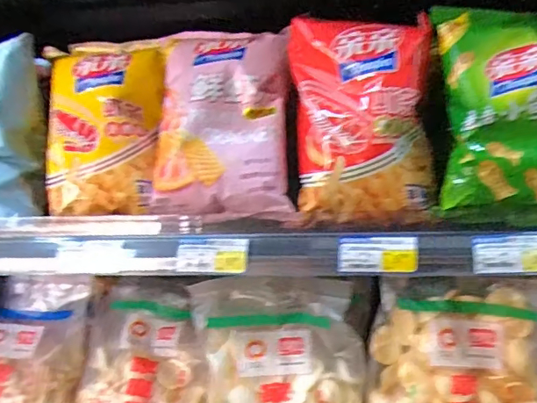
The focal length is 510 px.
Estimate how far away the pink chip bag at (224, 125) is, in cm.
56.0
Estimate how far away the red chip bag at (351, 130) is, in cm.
51.6
